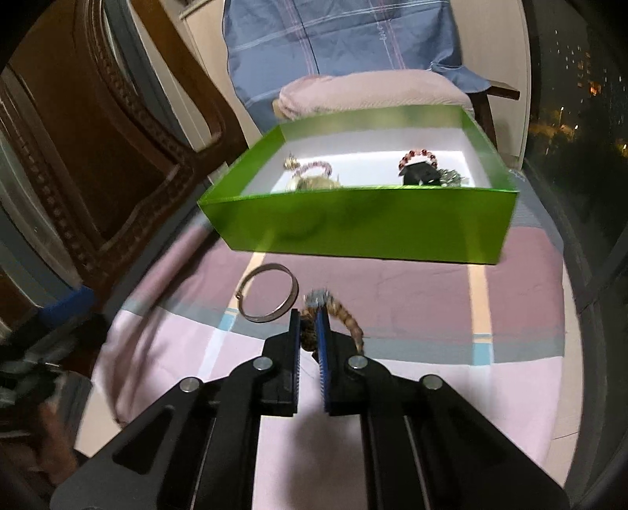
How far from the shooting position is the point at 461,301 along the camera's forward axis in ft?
0.49

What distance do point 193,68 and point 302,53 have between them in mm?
697

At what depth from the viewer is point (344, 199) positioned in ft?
0.52

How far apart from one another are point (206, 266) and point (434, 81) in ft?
1.70

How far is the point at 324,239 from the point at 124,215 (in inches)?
8.06

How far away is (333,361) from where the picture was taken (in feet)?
0.26

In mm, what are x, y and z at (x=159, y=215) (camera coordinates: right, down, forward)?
(-171, -46, 232)

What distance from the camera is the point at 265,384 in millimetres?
71

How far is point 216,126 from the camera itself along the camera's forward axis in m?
0.30

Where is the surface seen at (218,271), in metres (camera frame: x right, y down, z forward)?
(-0.100, 0.018, 0.248)

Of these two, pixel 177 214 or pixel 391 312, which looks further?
pixel 177 214

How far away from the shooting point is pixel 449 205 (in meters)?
0.13

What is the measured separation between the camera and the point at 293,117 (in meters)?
0.40

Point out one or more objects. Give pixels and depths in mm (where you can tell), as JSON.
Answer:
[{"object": "checked cloth", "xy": [412, 290], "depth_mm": 169}, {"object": "green box", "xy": [365, 232], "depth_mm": 178}, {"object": "wooden bead bracelet", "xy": [334, 314]}]

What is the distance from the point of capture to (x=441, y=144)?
0.27 meters

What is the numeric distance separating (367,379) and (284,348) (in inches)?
1.34

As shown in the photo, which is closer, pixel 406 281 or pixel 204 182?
pixel 406 281

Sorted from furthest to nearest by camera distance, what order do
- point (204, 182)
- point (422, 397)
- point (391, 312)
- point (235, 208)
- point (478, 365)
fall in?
1. point (204, 182)
2. point (235, 208)
3. point (391, 312)
4. point (478, 365)
5. point (422, 397)
